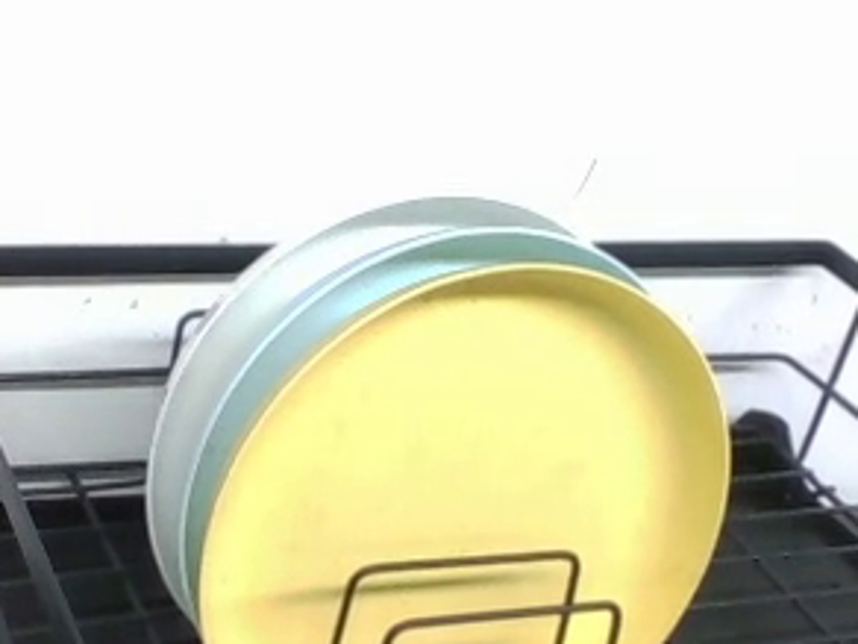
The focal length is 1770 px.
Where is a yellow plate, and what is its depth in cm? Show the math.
Position in the image: (462, 486)
Edge pixels: (201, 590), (719, 406)
Apparent size = √((719 − 201)² + (590 − 406)²) = 550 px
Real size ≈ 19.8 cm
Depth = focal length × real size ÷ apparent size = 1770 × 19.8 ÷ 550 = 63.7 cm
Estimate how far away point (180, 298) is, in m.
0.76
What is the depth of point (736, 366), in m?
0.87
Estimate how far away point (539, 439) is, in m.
0.63
